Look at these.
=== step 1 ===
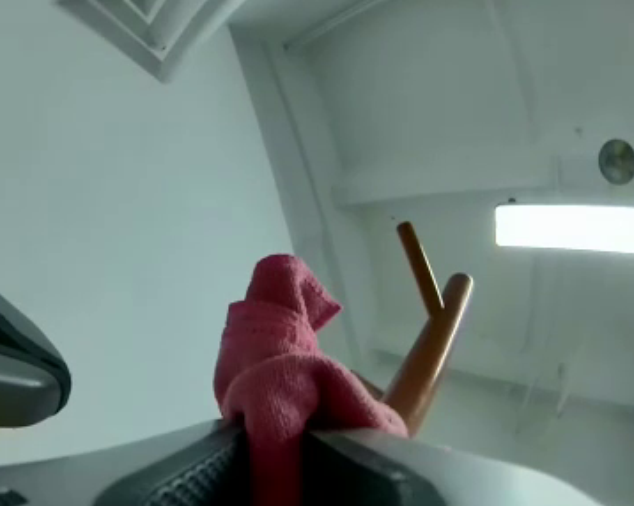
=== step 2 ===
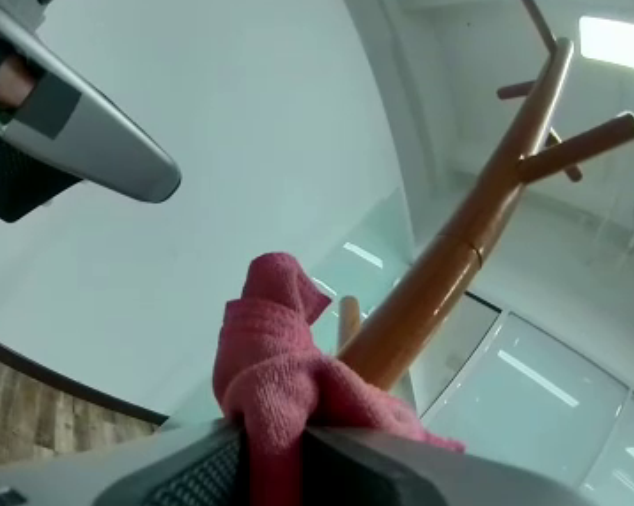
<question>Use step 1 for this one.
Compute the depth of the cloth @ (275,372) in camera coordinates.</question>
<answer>The depth is 3.6 in.</answer>
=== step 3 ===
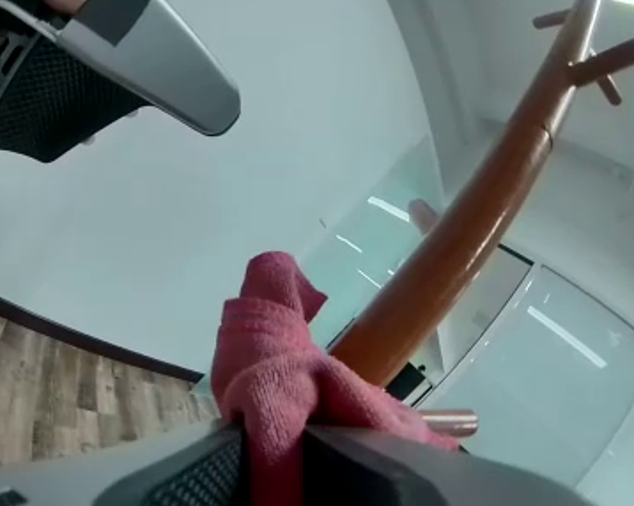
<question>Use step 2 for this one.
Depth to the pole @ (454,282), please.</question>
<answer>It's about 5.6 in away.</answer>
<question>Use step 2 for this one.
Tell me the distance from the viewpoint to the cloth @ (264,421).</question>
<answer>Maybe 3.3 in.</answer>
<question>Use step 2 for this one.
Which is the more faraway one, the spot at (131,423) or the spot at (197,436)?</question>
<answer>The spot at (131,423) lies farther out.</answer>
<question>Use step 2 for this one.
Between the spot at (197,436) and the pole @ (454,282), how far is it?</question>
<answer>Somewhere around 5.7 in.</answer>
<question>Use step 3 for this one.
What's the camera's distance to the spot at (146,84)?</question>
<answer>3.0 in from the camera.</answer>
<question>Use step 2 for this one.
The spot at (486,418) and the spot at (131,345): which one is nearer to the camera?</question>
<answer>The spot at (131,345) is closer to the camera.</answer>
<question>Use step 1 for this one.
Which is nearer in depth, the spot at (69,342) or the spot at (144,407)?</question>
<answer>Going with the spot at (69,342).</answer>
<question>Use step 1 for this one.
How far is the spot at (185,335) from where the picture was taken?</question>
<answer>I'd say 36.8 in.</answer>
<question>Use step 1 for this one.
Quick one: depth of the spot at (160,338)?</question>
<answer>33.5 in, roughly.</answer>
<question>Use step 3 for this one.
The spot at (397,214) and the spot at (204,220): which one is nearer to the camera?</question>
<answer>Pretty sure it's the spot at (204,220).</answer>
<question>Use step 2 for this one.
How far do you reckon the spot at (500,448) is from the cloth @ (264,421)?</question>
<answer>Straight line: 84.1 in.</answer>
